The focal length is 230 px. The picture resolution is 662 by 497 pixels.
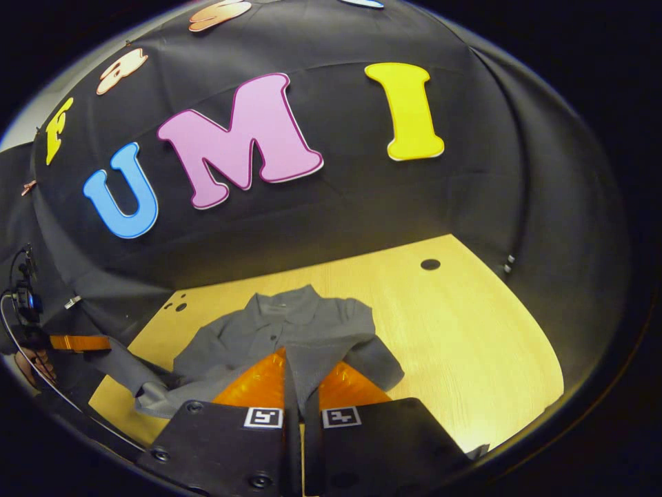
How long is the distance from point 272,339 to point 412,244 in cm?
51.9

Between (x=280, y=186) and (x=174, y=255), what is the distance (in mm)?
432

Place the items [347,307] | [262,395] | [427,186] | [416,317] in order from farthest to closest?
1. [427,186]
2. [347,307]
3. [416,317]
4. [262,395]

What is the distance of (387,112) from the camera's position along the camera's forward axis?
1.386 feet

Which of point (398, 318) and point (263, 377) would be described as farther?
point (398, 318)

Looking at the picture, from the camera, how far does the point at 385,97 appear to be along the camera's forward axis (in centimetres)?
39.7

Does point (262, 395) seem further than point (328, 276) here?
No

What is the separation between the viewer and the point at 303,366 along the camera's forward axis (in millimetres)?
115

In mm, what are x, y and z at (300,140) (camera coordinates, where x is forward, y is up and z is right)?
(443, 276, -60)

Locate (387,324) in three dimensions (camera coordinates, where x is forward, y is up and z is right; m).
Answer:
(0.424, -0.175, 0.122)

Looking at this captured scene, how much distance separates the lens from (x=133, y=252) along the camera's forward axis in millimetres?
512

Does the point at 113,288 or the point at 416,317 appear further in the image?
the point at 113,288

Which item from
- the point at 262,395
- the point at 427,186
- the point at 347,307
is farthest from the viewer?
the point at 427,186

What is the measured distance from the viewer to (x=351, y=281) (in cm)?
59.3

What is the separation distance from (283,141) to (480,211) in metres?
0.65

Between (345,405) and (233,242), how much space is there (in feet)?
2.00

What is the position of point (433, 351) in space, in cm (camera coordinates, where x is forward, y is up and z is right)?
(32.7, -20.2, 19.0)

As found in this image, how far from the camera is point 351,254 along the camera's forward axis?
2.248 feet

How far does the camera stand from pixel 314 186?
1.716ft

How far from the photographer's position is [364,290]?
54.9cm

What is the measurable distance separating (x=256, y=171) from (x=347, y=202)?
9.67 inches

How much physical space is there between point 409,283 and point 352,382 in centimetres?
46.8

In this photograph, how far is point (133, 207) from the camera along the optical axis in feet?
1.47
